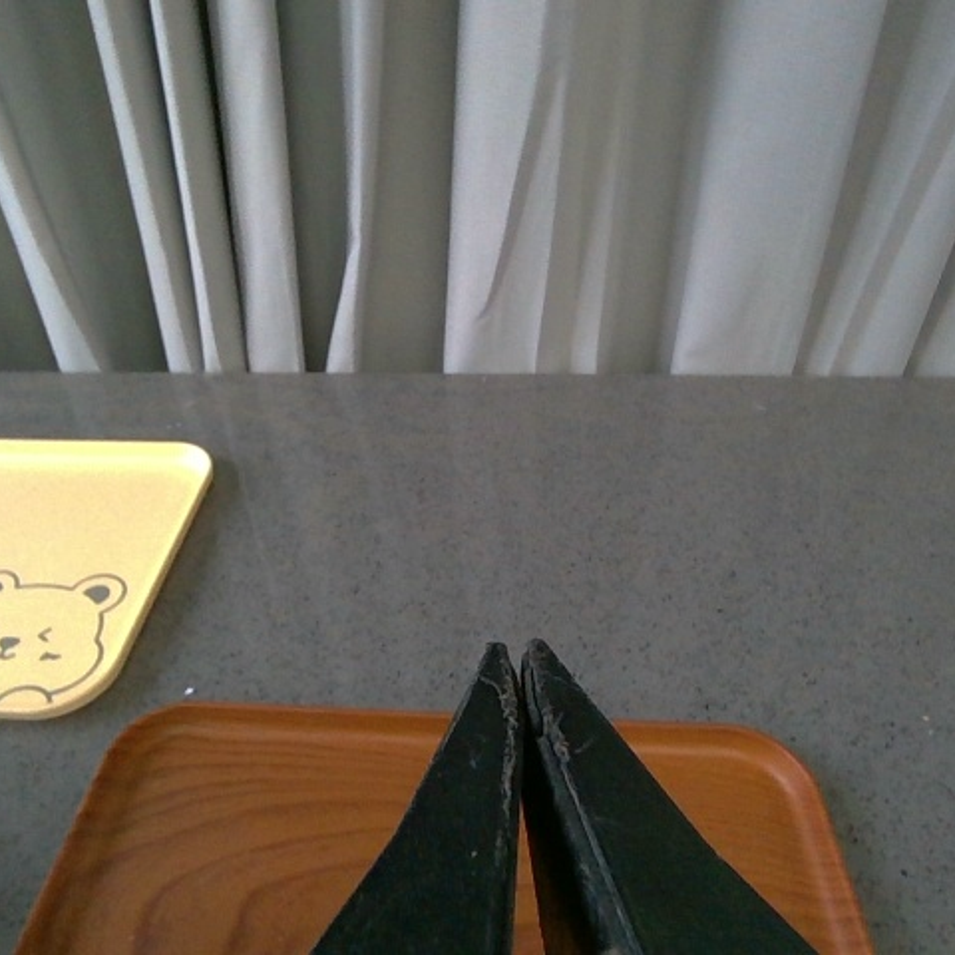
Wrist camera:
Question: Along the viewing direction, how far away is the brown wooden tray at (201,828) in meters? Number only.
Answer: 0.32

